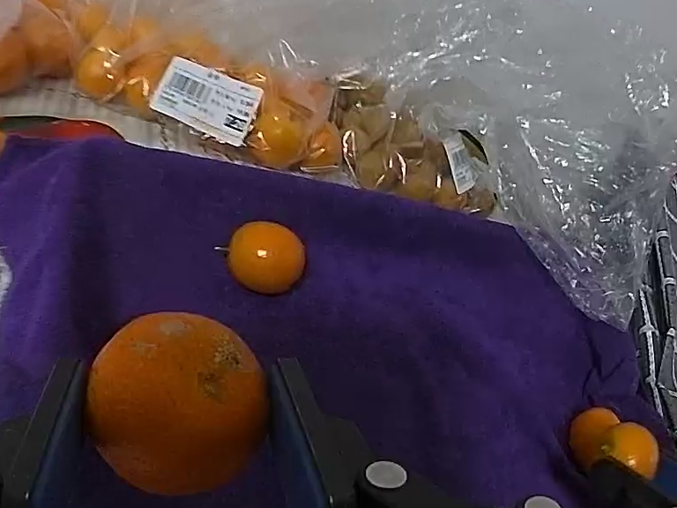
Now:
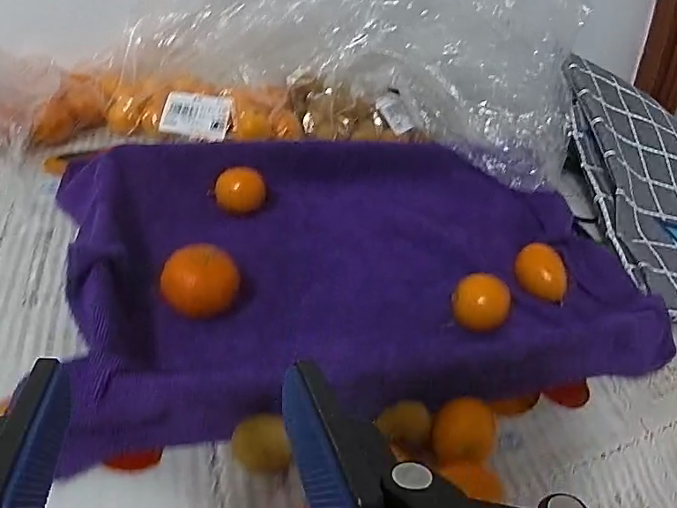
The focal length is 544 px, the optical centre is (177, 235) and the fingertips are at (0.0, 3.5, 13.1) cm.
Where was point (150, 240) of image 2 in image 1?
[120, 315]
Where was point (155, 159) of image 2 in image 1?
[147, 174]
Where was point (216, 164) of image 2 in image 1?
[233, 205]
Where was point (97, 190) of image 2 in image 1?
[48, 229]
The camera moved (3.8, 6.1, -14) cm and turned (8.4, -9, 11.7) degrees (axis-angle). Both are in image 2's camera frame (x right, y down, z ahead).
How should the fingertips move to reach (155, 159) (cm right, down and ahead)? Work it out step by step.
Same point in image 1: (147, 174)
Lens distortion: small
Corrected for the turn = (147, 174) rotated by (-8.4, 9, -11.7) degrees = (229, 252)
Shift in y = 252 - 159 = 93 px
Pixels from centre = 252 - 235 = 17 px
Depth = (focal length * move down - pixels from centre * move ahead) / shift = (544 * 6.1 - 17 * (-14)) / 93 = (3318.4 - (-238)) / 93 = 3556.4 / 93 = 38.2 cm
Right of the camera = (x - centre x) * depth / focal length = (155 - 177) * 38.2 / 544 = -1.5 cm
Down from the camera = (y - centre y) * depth / focal length = (159 - 235) * 38.2 / 544 = -5.3 cm
Offset = (right, down, depth) - fingertips = (-1.5, -5.3, 38.2) - (0.0, 3.5, 13.1) = (-1.5, -8.8, 25.1) cm
Between the fingers? no
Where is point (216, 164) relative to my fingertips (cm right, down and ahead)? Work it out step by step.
Same point in image 1: (233, 205)
Lens distortion: small
Corrected for the turn = (233, 205) rotated by (-8.4, 9, -11.7) degrees = (322, 265)
Shift in x = 322 - 216 = 106 px
Pixels from centre = 322 - 177 = 145 px
Depth = (focal length * move right - pixels from centre * move ahead) / shift = (544 * 3.8 - 145 * (-14)) / 106 = (2067.2 - (-2030)) / 106 = 4097.2 / 106 = 38.7 cm
Right of the camera = (x - centre x) * depth / focal length = (216 - 177) * 38.7 / 544 = 2.8 cm
Down from the camera = (y - centre y) * depth / focal length = (164 - 235) * 38.7 / 544 = -5.1 cm
Offset = (right, down, depth) - fingertips = (2.8, -5.1, 38.7) - (0.0, 3.5, 13.1) = (2.8, -8.6, 25.6) cm
Between the fingers? no
